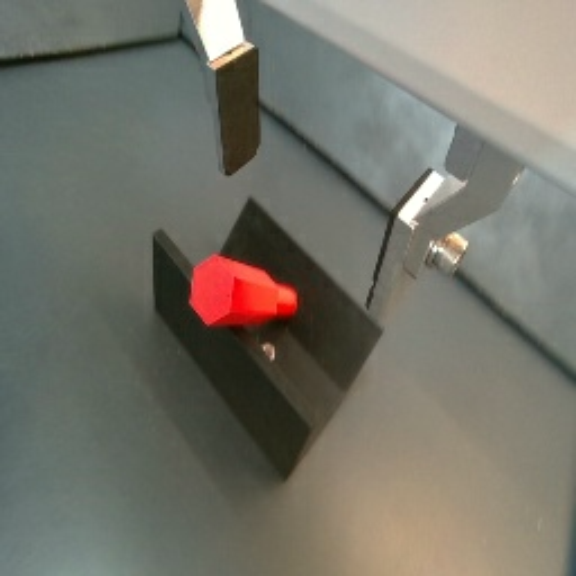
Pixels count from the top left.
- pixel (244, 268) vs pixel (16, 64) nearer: Pixel (244, 268).
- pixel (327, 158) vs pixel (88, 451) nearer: Pixel (88, 451).
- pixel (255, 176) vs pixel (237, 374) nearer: Pixel (237, 374).
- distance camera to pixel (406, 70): 70 mm.
